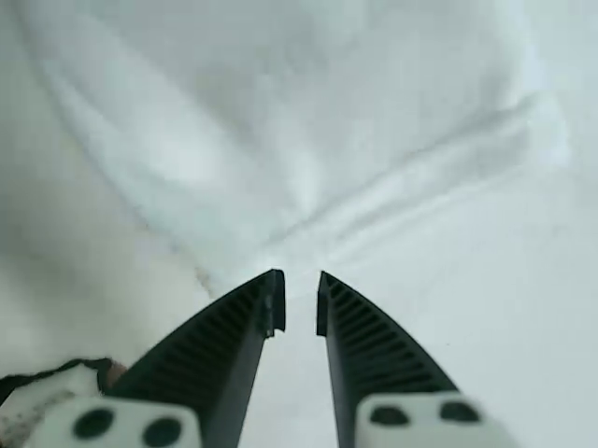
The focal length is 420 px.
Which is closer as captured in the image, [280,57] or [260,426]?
[280,57]

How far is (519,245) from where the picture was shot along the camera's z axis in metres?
0.18

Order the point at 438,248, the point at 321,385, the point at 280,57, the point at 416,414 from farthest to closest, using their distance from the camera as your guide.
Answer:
the point at 321,385 > the point at 438,248 > the point at 280,57 > the point at 416,414

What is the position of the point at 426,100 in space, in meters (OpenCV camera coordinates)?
(0.044, -0.046, 0.157)

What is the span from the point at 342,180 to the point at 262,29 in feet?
0.21

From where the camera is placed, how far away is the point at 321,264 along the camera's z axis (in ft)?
0.63

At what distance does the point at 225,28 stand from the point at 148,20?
2.7 centimetres

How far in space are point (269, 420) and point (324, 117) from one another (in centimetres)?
16.8

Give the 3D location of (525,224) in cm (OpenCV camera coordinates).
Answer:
(9.2, 0.0, 17.9)

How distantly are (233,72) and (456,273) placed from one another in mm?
128

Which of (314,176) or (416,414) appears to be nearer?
(416,414)

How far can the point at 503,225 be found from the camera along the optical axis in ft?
0.59

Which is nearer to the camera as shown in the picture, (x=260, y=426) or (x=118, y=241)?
(x=118, y=241)

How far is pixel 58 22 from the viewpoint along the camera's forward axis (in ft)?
0.49

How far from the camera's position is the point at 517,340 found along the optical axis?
206mm

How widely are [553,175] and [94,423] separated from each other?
174mm

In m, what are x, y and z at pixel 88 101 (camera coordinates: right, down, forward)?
(-0.084, -0.047, 0.162)

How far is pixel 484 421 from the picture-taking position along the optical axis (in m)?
0.07

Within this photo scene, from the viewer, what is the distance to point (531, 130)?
0.528ft

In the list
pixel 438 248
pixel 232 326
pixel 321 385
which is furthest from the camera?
pixel 321 385

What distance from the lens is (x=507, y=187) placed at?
172 mm

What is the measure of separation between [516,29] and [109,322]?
214 mm

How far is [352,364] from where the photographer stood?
0.299ft
